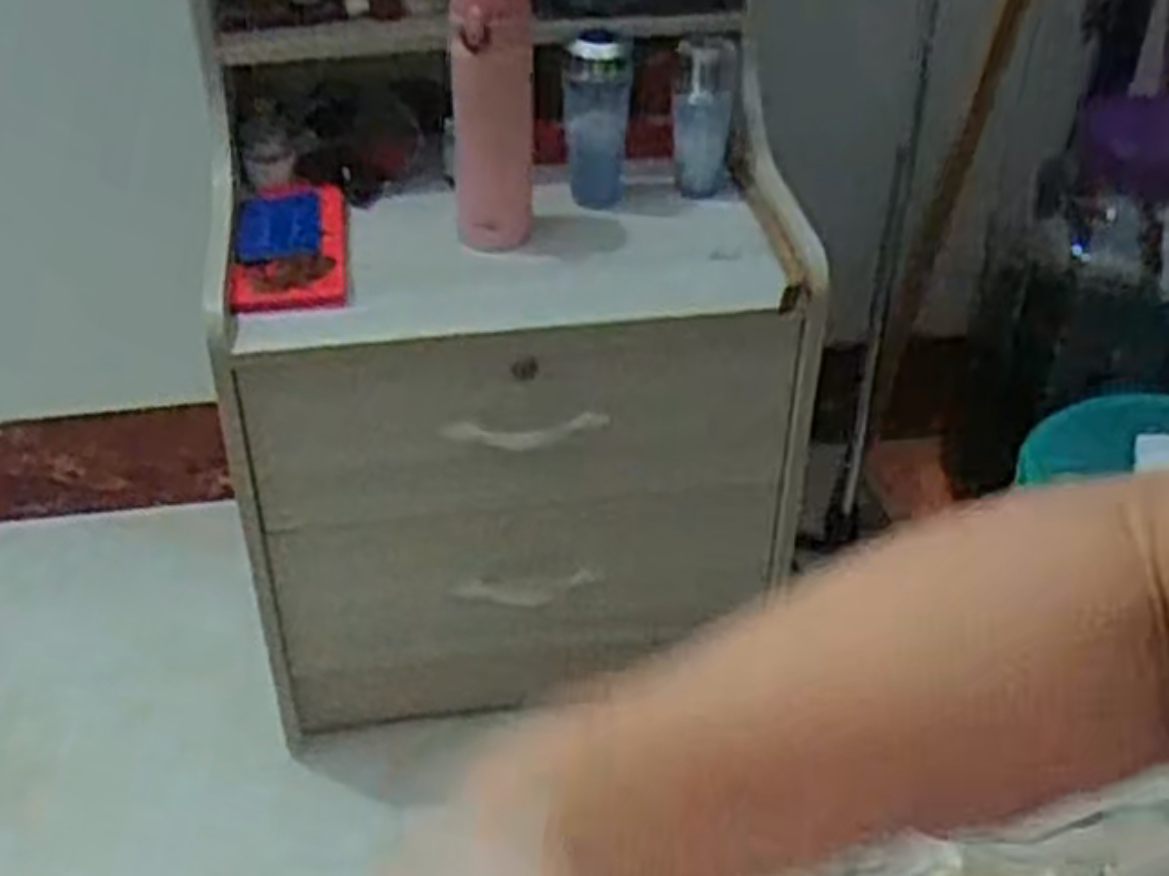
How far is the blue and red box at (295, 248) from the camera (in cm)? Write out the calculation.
Edge pixels: (292, 185), (292, 311)
Actual span ≈ 10.9 cm
Span in the image = 311 − 185 = 126 px
Focal length ≈ 1310 px
Distance = focal length × actual span / span in the image = 1310 × 10.9 / 126 = 113.3 cm
